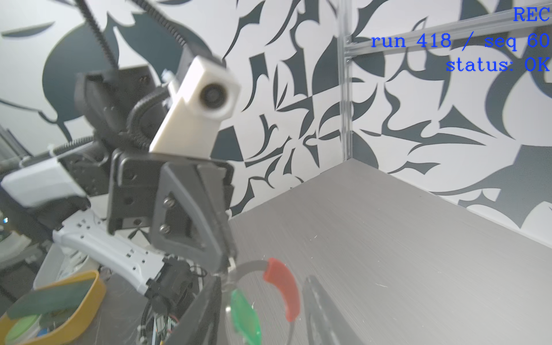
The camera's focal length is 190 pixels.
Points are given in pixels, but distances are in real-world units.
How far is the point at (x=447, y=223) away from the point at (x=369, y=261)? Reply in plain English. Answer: About 0.235 m, straight-line.
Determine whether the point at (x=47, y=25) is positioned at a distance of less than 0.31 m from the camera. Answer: No.
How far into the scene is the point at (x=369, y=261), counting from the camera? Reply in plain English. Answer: 0.467 m or so.
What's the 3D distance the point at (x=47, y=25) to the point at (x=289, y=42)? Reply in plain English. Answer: 0.616 m or so.
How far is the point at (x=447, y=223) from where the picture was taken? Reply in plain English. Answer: Approximately 0.500 m.
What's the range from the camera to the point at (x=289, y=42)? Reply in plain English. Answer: Its depth is about 0.643 m.
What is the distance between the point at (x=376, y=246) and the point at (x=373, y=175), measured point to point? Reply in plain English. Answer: roughly 0.321 m
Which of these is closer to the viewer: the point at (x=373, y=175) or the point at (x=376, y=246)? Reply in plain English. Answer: The point at (x=376, y=246), it seems.
